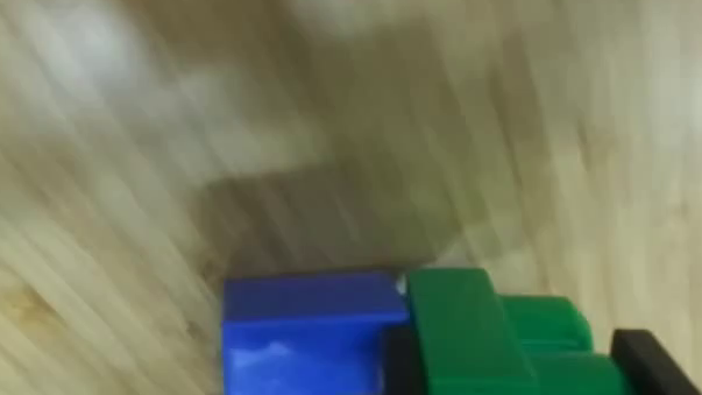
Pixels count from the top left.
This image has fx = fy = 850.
- Work out how far the blue toy at (309, 367) is from pixel (395, 117). No need to be exact.
- 51 mm
- Pixel (631, 134) closer than 80 mm to the lens? Yes or no?
- No
- Compute the depth difference, the blue toy at (309, 367) minus the green toy at (474, 379). No need to be exact.
- 28 mm
